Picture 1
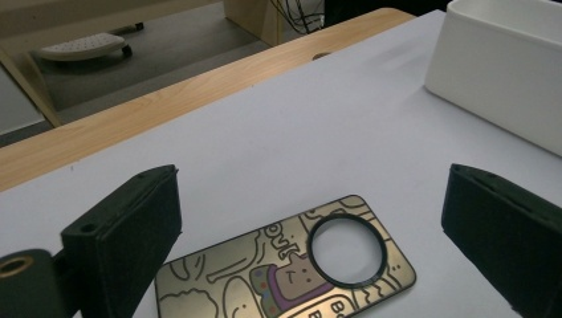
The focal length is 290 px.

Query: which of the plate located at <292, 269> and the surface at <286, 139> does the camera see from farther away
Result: surface at <286, 139>
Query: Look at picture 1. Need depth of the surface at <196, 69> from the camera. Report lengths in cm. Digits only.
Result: 151.4
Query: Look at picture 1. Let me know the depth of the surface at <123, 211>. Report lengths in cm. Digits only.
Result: 6.1
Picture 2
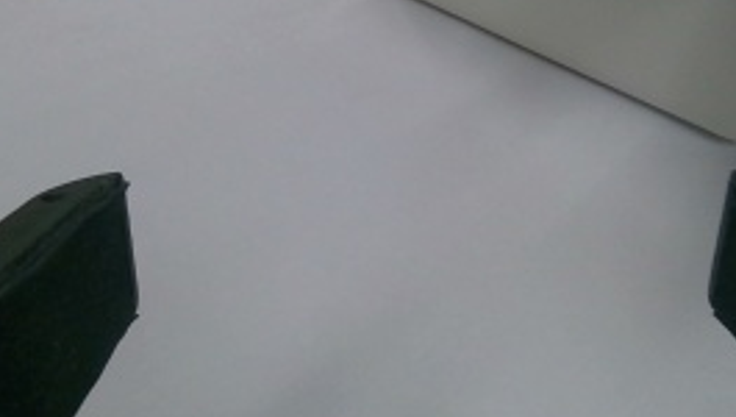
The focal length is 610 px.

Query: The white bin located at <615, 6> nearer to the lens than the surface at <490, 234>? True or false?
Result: False.
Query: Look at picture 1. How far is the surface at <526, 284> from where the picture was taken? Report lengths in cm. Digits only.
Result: 5.8
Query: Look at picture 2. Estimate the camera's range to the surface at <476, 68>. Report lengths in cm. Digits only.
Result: 36.9
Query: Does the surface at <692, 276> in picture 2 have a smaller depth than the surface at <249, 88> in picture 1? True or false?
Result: True.
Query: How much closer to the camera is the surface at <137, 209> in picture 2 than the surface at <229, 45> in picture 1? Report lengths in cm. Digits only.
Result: 142.5
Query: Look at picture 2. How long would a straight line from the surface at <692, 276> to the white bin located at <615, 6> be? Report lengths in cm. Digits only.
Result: 16.2
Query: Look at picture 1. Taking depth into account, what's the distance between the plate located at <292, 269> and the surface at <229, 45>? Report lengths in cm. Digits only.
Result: 168.1
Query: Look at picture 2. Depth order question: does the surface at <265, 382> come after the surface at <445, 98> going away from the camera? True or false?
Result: False.
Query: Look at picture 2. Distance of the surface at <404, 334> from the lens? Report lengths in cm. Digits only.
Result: 22.2
